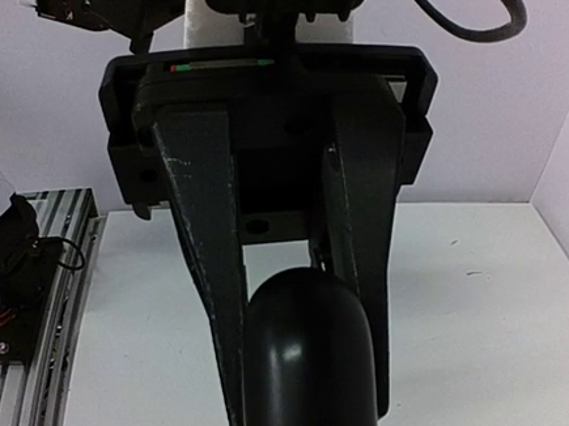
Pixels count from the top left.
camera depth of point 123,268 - 560 mm
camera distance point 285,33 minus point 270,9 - 35 mm
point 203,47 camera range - 126 mm
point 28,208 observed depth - 434 mm
